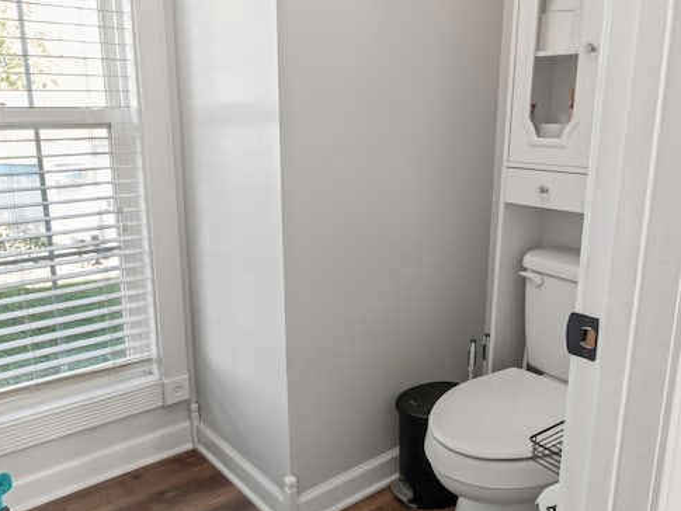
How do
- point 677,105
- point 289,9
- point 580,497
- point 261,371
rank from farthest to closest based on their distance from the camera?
point 261,371, point 289,9, point 580,497, point 677,105

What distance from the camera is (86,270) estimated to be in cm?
205

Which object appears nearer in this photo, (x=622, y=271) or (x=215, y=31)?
(x=622, y=271)

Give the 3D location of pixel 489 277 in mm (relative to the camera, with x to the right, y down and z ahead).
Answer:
(556, 81, 2323)

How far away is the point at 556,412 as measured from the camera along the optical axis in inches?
67.0

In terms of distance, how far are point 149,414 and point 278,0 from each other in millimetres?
1507

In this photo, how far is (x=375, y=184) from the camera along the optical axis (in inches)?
74.1

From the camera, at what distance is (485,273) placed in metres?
2.31

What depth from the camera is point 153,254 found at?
2.14m

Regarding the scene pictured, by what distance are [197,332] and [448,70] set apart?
1265 mm

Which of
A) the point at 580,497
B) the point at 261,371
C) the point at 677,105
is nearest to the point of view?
the point at 677,105

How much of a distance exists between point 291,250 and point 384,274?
37 centimetres

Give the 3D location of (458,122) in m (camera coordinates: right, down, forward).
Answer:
(0.39, -0.44, 2.06)

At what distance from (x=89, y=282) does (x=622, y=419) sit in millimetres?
1740

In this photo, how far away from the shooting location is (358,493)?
206cm

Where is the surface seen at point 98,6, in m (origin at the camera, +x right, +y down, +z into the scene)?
(-0.75, -0.78, 1.95)

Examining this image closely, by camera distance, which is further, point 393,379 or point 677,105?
point 393,379

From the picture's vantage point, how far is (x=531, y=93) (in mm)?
1871

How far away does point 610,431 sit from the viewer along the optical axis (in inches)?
33.2

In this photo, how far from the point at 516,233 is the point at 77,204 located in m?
1.43

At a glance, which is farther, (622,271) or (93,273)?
(93,273)

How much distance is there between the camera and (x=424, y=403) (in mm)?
2018

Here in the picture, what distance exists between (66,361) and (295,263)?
0.90 m
